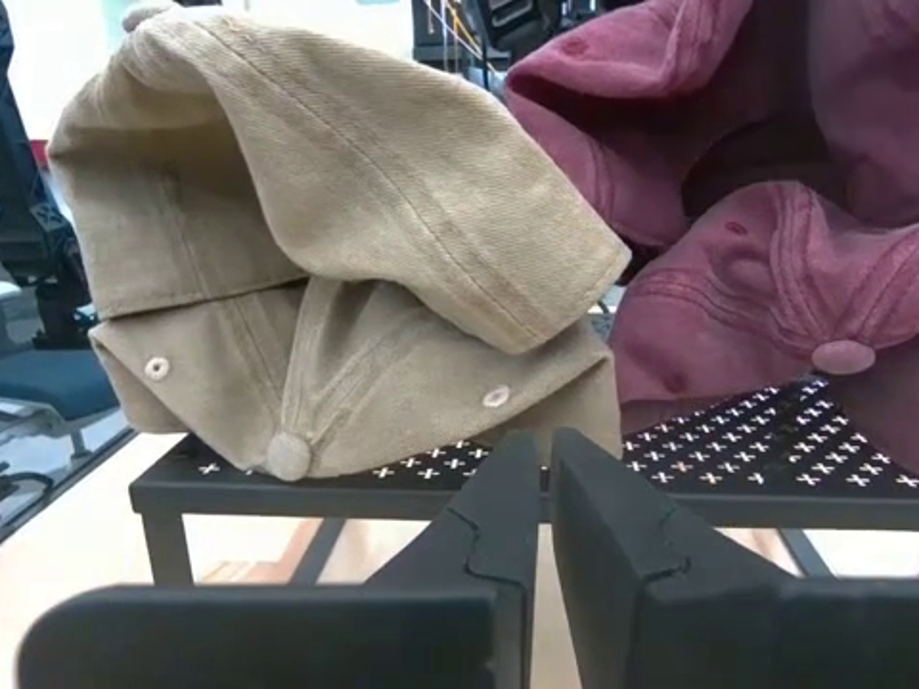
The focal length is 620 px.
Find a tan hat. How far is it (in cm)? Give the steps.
Position in the image: (353, 259)
Opposite edges: (327, 475), (345, 45)
Size in the image = √((345 − 327)² + (475 − 45)²) = 430 px
Real size ≈ 14.3 cm
Distance from the camera = focal length × real size ÷ size in the image = 620 × 14.3 ÷ 430 = 20.6 cm
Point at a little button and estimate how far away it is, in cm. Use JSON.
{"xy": [843, 356], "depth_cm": 22.8}
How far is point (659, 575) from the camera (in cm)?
6.2
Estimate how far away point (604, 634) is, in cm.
7.9
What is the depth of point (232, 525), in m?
0.43
